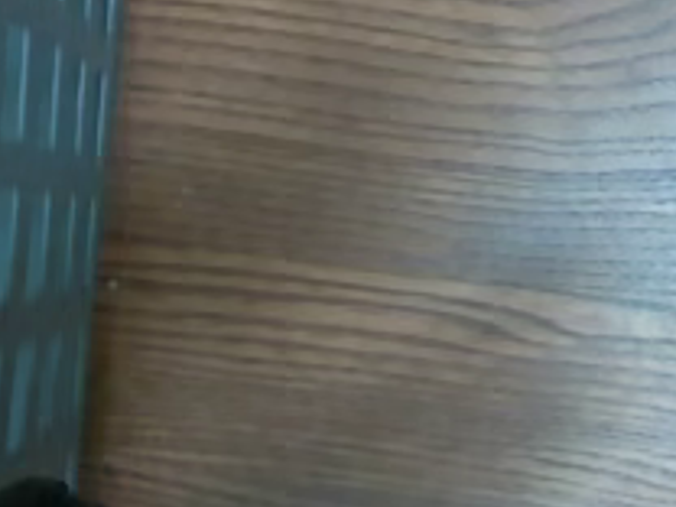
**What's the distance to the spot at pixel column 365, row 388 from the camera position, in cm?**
36.4 cm

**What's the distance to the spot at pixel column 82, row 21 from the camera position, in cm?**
31.3 cm

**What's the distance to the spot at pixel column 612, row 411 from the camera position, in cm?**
35.1 cm

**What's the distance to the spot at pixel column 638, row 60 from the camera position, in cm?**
34.8 cm

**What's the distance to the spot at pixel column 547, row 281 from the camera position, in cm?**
35.4 cm

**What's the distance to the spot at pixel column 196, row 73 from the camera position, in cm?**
37.2 cm

